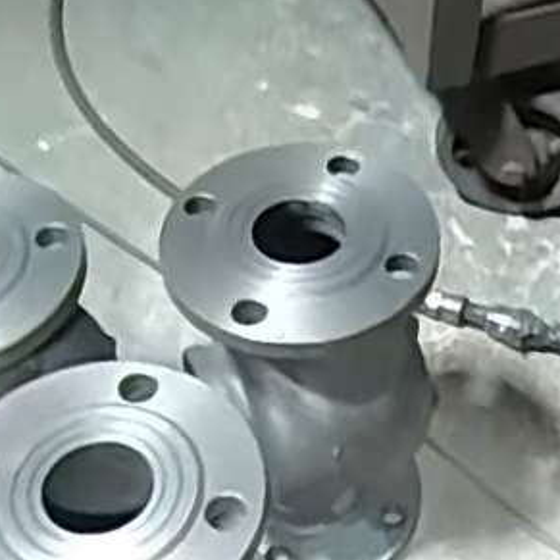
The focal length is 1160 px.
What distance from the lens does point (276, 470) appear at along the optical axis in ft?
2.27

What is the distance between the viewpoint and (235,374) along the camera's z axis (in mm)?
694

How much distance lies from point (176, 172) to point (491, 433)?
395 mm

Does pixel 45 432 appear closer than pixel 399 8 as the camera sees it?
Yes

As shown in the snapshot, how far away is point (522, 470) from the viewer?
854 mm

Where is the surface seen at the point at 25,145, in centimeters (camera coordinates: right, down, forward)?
(-24.4, -12.9, 112.8)

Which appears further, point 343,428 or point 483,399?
point 483,399

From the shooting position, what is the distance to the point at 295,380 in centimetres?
67.1

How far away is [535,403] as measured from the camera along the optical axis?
2.968 ft

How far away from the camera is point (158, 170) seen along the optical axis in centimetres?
108.4

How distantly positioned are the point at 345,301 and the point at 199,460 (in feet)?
0.41

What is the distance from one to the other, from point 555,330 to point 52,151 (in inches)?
20.04

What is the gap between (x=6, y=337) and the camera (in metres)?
0.61

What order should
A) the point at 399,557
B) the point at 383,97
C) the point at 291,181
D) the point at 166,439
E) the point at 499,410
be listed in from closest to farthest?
the point at 166,439 < the point at 291,181 < the point at 399,557 < the point at 499,410 < the point at 383,97

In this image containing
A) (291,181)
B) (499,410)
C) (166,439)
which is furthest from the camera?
(499,410)

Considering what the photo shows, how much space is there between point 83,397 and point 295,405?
14.9cm

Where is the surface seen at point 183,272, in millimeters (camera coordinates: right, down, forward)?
(-52, -4, 627)

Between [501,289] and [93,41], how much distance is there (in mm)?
536

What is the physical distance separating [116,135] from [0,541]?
66.2 centimetres

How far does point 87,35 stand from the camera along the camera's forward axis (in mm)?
1240

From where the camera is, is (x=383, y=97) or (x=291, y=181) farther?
(x=383, y=97)

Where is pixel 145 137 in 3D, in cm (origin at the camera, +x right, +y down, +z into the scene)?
(-12.9, -13.6, 112.4)

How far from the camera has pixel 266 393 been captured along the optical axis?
2.218ft
